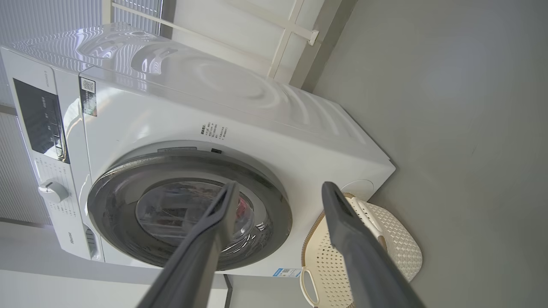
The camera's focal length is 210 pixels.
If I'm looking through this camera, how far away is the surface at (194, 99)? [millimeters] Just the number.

404

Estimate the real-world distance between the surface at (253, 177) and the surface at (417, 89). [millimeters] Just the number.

505

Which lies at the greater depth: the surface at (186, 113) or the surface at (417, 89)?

surface at (417, 89)

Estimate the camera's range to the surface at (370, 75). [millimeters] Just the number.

748

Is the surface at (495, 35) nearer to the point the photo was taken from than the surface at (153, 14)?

Yes

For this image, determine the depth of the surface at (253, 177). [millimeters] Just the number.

428

